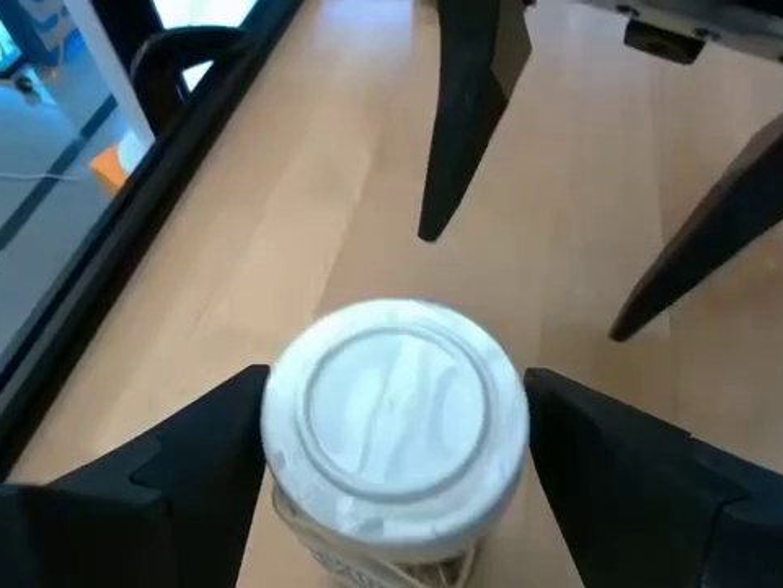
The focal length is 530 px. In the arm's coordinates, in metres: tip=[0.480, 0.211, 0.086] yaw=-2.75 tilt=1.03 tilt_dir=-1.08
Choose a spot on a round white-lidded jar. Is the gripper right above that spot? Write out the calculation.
Round white-lidded jar: pixel (393, 400)
Going straight down, the gripper lands at: (384, 391)
Error right in the picture ≈ 0.003 m
Error up in the picture ≈ -0.012 m
Picture right, in the arm's axes = (cos(yaw), sin(yaw)) = (cos(-2.75), sin(-2.75)) = (-0.924, -0.382)
Picture up, in the arm's axes = (-sin(yaw), cos(yaw)) = (0.382, -0.924)
Move = error right × picture right + error up × picture up = 0.003 × (-0.924, -0.382) + (-0.012) × (0.382, -0.924) = (-0.007, 0.010) m
New position = tip + move = (0.480, 0.211) + (-0.007, 0.010) = (0.473, 0.221) m
Distance to move = √((-0.007)² + 0.010²) = 0.012 m
Lined up (within 0.02 m)? 0.012 < 0.02, so yes
